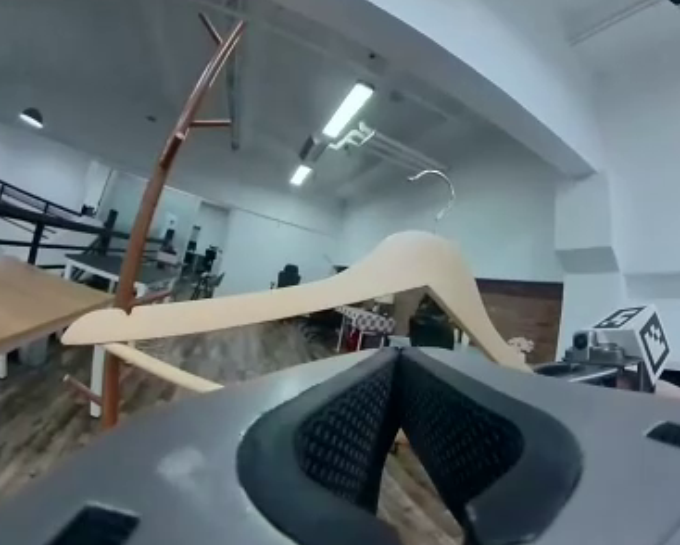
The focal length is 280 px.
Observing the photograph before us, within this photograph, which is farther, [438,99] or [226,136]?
[226,136]

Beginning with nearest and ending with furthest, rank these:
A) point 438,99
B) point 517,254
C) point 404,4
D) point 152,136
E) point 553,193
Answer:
point 404,4
point 553,193
point 517,254
point 438,99
point 152,136

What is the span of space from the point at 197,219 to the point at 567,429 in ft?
20.808

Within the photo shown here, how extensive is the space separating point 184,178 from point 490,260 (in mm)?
5444

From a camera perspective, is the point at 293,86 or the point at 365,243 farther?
the point at 365,243

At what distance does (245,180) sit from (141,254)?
5341 mm

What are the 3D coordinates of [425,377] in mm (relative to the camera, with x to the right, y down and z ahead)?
(30, 39, 99)

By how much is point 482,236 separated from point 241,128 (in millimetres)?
4423

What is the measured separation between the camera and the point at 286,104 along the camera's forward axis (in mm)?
3548

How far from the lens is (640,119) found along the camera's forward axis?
1047 millimetres

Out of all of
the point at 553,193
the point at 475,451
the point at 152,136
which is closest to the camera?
the point at 475,451

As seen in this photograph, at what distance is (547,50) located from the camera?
3.538 feet

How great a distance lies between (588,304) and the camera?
143.8 centimetres

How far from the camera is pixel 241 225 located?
18.226ft

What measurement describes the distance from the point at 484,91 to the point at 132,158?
19.684 feet

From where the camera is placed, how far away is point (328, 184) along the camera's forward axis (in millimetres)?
5665

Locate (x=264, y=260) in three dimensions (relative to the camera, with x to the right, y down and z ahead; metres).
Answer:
(-1.549, -0.220, 5.778)

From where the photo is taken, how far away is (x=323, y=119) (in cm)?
368.1

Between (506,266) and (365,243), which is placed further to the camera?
(365,243)

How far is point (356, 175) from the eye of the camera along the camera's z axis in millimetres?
5050

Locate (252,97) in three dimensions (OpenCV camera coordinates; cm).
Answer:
(-135.8, -245.4, 354.4)

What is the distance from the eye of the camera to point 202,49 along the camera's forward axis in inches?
105.40

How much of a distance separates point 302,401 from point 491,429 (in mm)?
51
